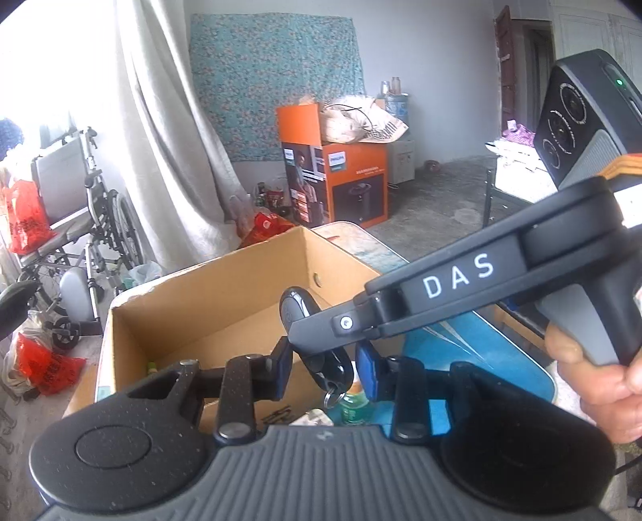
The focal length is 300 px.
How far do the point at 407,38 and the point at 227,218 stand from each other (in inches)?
86.47

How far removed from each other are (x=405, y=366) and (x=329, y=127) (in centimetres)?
142.4

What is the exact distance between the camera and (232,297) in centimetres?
42.6

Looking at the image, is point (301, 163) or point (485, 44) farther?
point (485, 44)

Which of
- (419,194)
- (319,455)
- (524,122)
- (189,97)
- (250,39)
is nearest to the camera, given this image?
(319,455)

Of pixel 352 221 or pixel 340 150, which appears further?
pixel 352 221

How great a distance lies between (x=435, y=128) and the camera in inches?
97.67

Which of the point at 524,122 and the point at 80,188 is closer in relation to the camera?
the point at 80,188

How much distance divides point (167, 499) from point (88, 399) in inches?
37.49

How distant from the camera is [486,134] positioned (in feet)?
9.432

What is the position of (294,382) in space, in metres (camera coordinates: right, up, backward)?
(-0.026, -0.097, -0.255)

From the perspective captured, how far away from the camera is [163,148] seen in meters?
1.035

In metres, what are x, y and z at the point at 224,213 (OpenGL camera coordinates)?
(-0.531, 0.328, -1.524)

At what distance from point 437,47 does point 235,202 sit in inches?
95.70

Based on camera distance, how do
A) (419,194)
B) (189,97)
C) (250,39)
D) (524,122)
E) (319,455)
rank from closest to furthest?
(319,455) → (189,97) → (250,39) → (419,194) → (524,122)

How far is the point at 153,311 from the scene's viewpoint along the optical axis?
14.29 inches

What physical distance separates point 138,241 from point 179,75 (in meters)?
0.875

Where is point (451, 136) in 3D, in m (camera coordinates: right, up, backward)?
(1.300, 1.415, -2.620)

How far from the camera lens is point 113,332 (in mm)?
298

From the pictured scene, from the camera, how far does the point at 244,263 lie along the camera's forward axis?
417 mm

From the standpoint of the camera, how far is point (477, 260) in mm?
71

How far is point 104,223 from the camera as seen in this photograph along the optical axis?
1120mm

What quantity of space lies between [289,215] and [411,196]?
0.889 m
